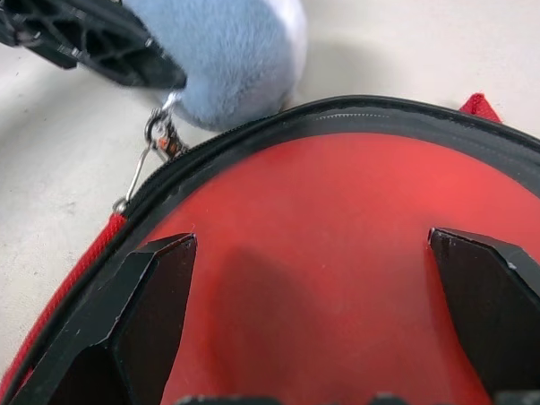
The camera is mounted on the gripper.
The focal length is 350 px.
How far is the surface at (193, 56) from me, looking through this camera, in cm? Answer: approx. 12.1 cm
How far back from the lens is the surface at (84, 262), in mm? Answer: approx. 121 mm
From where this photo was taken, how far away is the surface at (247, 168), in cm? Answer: approx. 12.5 cm
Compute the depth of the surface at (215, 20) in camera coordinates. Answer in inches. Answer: approx. 4.5 in
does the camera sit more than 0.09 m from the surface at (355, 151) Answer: yes
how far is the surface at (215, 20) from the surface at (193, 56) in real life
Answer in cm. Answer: approx. 1.4 cm
